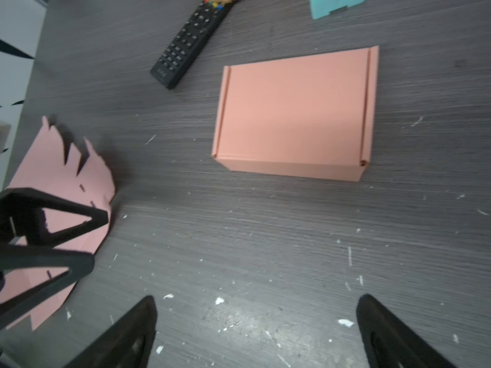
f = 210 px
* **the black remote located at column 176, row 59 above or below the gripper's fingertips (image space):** Above.
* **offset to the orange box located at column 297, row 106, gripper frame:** Right by 4 centimetres, up by 6 centimetres, forward by 15 centimetres.
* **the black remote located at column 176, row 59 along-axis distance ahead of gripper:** 28 centimetres.
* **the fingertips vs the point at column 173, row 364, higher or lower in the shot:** Higher.
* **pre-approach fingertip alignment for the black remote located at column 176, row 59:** Left by 11 centimetres, up by 11 centimetres.
